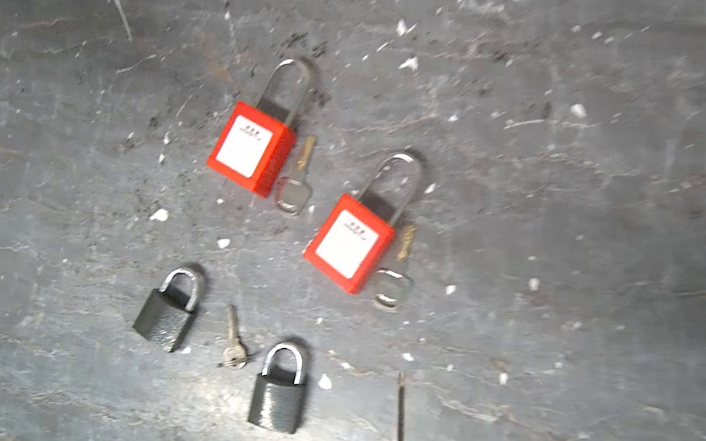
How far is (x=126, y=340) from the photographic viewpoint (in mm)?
302

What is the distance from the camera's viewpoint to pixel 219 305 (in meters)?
0.291

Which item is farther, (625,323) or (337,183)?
(337,183)

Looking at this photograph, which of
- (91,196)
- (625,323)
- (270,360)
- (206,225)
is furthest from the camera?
(91,196)

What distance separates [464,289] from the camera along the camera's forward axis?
25.3cm

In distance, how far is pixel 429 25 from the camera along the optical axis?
11.45 inches

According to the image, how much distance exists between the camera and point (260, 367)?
0.276 m

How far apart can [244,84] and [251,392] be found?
19.8 centimetres

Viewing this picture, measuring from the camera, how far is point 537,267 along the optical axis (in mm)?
245

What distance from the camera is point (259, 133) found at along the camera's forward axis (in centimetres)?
28.3

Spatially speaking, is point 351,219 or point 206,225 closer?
point 351,219

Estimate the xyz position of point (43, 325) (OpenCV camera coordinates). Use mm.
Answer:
(-218, 72, 320)

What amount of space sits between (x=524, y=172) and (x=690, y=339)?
0.132 metres

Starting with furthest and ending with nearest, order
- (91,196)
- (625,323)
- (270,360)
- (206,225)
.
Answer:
1. (91,196)
2. (206,225)
3. (270,360)
4. (625,323)

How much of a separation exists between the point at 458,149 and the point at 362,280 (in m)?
0.100

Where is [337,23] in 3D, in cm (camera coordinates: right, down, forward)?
(-0.9, -12.5, 30.7)

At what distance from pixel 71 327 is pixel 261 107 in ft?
0.646

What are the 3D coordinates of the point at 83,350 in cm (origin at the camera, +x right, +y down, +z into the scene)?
(-18.6, 8.6, 30.9)

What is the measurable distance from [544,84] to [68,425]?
0.384 m

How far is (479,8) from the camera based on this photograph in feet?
0.934

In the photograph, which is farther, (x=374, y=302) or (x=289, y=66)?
(x=289, y=66)

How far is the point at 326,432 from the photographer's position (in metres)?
0.258

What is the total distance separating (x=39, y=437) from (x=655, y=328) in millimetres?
409
